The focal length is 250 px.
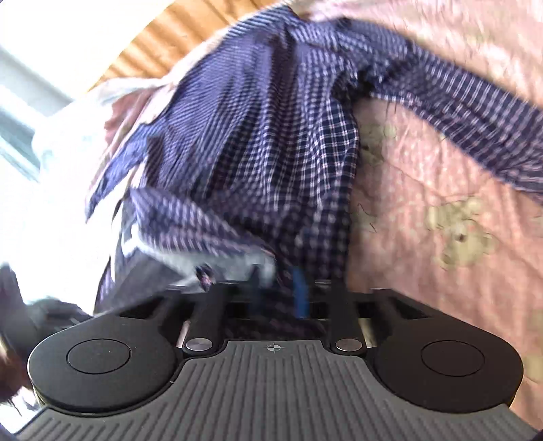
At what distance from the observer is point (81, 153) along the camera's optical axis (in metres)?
0.781

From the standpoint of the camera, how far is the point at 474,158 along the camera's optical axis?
6.39 inches

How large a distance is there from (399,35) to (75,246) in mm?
907

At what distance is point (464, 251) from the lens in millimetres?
147

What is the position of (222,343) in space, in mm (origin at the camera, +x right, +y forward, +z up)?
(-14, 59, -34)

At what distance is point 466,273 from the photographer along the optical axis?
14.0 centimetres

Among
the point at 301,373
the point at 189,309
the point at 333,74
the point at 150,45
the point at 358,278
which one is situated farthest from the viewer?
the point at 150,45

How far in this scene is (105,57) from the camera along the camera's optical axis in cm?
58.6

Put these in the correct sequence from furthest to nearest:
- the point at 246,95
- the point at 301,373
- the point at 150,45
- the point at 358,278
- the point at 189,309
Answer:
the point at 150,45, the point at 246,95, the point at 358,278, the point at 189,309, the point at 301,373

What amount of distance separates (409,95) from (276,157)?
0.156 meters

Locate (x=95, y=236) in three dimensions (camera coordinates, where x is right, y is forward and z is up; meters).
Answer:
(-0.447, 0.509, -0.059)

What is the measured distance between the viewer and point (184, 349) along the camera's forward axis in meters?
0.054

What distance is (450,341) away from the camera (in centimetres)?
4.9

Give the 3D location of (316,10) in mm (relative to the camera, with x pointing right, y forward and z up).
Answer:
(83, 382, 409)

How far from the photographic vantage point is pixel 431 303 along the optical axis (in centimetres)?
14.7

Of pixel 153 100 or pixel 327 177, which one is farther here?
pixel 153 100

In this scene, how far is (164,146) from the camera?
457 millimetres

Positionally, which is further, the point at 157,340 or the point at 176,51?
the point at 176,51

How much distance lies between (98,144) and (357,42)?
2.915ft

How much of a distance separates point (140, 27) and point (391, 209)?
0.762m

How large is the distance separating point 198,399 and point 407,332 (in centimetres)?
5.5

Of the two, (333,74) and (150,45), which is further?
(150,45)

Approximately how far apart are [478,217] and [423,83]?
15.0cm
